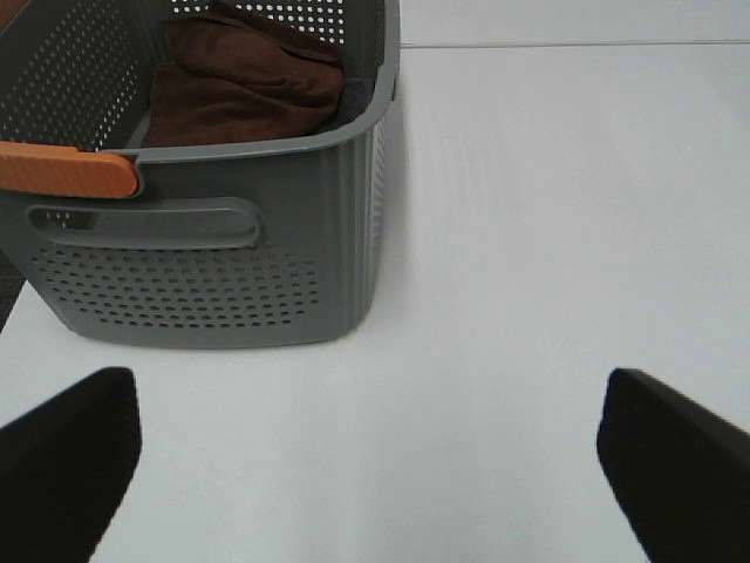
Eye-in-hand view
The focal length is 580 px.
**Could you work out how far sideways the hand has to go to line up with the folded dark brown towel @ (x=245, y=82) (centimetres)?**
Roughly 10.1 centimetres left for the folded dark brown towel @ (x=245, y=82).

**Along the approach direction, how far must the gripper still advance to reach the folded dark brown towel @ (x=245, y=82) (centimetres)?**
Still 40.5 centimetres.

